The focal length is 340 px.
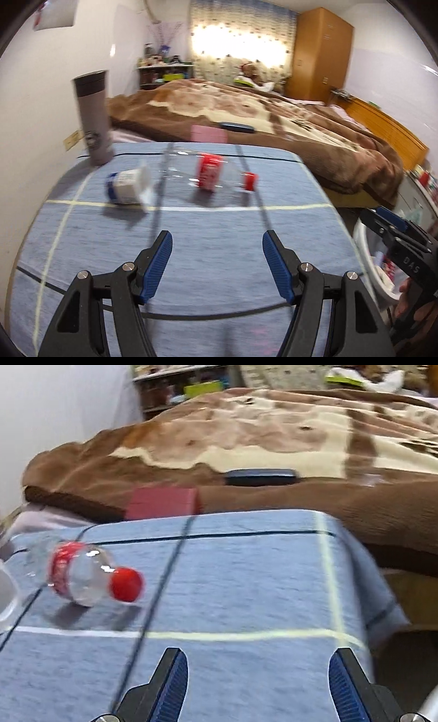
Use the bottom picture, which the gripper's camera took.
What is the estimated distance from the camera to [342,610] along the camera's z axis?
0.848 feet

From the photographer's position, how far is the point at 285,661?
0.22m

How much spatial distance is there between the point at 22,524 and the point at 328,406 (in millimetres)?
1041

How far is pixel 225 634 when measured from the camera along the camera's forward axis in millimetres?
258

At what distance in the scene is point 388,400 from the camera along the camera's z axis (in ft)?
4.43

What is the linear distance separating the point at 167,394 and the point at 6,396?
1.34 metres

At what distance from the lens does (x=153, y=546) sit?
398 millimetres

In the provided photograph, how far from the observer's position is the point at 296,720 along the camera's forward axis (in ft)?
0.60

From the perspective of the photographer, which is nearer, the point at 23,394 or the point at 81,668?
the point at 81,668

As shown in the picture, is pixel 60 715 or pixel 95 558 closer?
pixel 60 715

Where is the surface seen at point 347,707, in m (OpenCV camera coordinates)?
(0.037, 0.048, 0.087)

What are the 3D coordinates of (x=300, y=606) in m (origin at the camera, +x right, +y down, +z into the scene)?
(0.066, 0.051, 0.269)

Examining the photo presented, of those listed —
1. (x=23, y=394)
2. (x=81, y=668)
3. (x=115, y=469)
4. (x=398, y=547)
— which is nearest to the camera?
(x=81, y=668)

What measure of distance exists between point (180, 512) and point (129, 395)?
6.682ft

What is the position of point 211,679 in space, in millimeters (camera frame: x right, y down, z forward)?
(-6, 93, 223)

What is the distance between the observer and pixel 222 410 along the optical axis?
127.1cm

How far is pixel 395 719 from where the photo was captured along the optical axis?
0.223ft

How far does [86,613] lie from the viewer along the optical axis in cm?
31.0

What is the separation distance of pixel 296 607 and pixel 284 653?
0.163 feet

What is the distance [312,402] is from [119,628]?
52.12 inches

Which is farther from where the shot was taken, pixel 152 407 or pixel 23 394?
pixel 152 407

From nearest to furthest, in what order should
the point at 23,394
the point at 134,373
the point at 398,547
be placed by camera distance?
the point at 398,547 → the point at 23,394 → the point at 134,373

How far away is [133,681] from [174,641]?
0.05 metres
